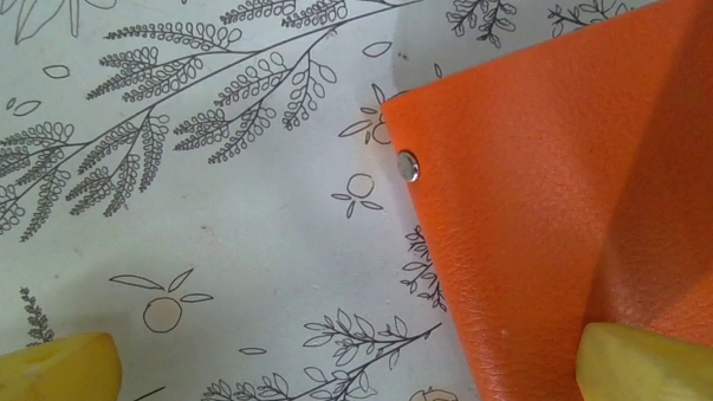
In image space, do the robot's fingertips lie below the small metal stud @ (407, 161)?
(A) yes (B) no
A
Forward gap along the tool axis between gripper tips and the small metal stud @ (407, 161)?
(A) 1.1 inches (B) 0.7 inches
B
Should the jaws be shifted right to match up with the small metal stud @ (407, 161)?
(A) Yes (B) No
A
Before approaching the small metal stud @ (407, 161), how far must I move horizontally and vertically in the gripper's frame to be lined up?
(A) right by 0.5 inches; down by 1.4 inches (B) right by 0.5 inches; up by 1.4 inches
B
